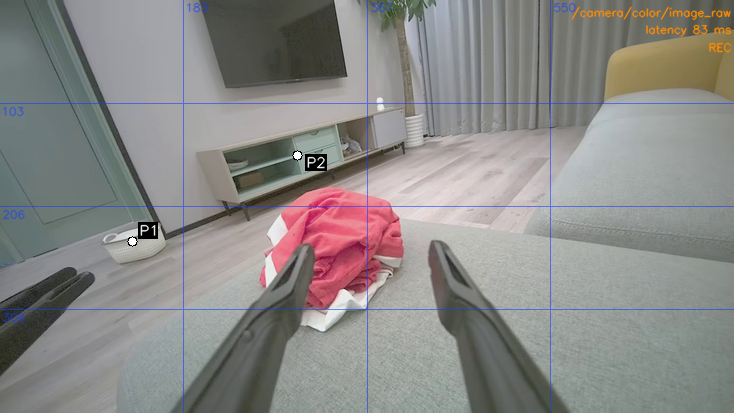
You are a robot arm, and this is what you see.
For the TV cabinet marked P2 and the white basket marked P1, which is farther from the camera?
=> the TV cabinet
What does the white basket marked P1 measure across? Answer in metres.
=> roughly 0.20 m
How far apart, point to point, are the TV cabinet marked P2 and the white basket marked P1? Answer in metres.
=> roughly 1.20 m
